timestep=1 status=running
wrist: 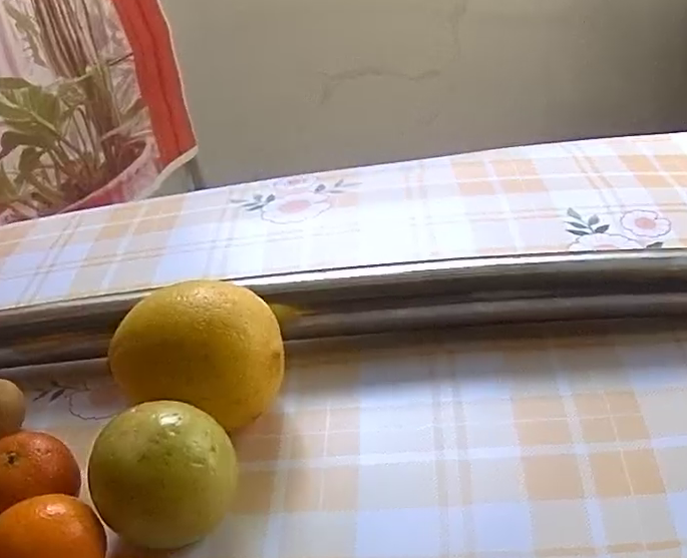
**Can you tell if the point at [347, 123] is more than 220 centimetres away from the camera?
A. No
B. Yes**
A. No

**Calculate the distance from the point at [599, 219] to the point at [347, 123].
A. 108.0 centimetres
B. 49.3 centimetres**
A. 108.0 centimetres

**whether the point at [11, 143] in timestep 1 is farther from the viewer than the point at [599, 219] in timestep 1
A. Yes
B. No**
A. Yes

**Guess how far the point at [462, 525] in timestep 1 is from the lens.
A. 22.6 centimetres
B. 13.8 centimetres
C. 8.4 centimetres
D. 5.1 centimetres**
A. 22.6 centimetres

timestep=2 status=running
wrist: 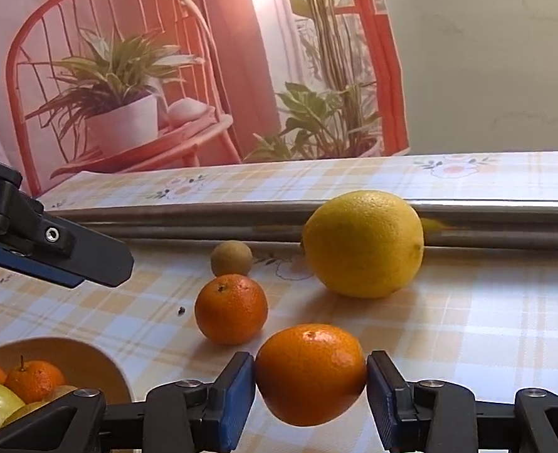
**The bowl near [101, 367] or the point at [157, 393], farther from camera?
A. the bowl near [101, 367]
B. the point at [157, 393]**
A. the bowl near [101, 367]

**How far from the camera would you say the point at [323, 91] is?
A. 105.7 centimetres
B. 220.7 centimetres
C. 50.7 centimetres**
A. 105.7 centimetres

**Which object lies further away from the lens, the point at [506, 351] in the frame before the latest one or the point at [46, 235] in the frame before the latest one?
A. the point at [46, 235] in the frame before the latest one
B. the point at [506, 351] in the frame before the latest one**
A. the point at [46, 235] in the frame before the latest one

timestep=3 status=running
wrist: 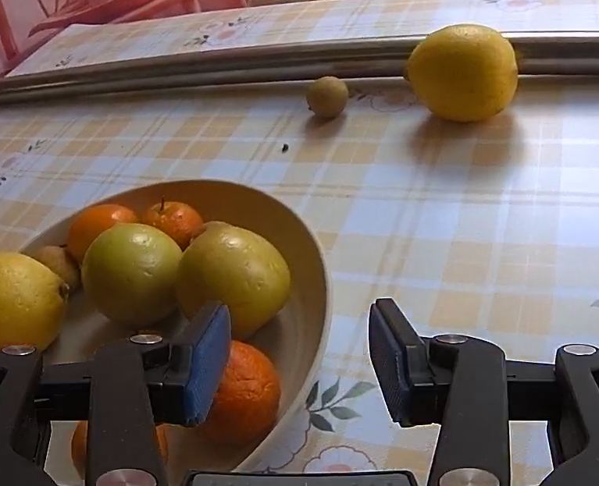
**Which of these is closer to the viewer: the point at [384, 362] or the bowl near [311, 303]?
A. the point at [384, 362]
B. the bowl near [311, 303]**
A. the point at [384, 362]

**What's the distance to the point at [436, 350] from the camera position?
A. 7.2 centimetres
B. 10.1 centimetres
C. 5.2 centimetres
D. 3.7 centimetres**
B. 10.1 centimetres

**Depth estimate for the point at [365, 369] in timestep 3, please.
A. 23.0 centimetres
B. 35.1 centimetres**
A. 23.0 centimetres

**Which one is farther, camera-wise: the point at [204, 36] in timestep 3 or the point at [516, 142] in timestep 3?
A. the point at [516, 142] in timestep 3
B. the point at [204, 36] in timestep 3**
B. the point at [204, 36] in timestep 3

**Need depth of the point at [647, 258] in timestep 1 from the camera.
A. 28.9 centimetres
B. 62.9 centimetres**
A. 28.9 centimetres

